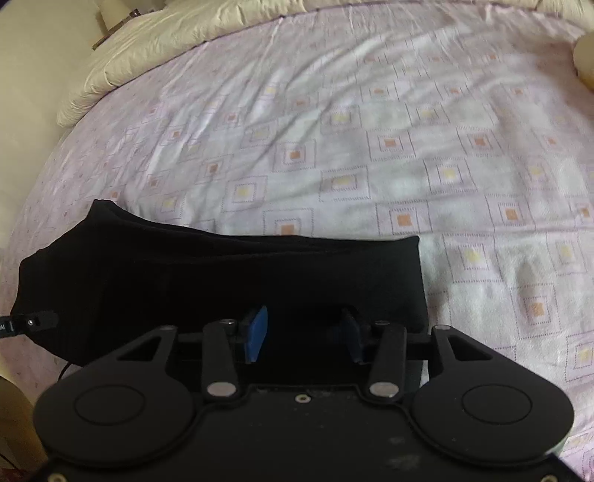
For the surface at (422, 43) and the surface at (420, 208), whose distance to the camera is larger? -> The surface at (422, 43)
Quick one: depth of the surface at (202, 413)? -> Around 4.8cm
Check the photo: how much farther is the surface at (108, 100) than the surface at (221, 99)? -> Around 21.6cm
Estimate the camera's range to the surface at (67, 228). -> Around 31.8cm
Depth to the surface at (295, 333), please. -> Around 14.9cm
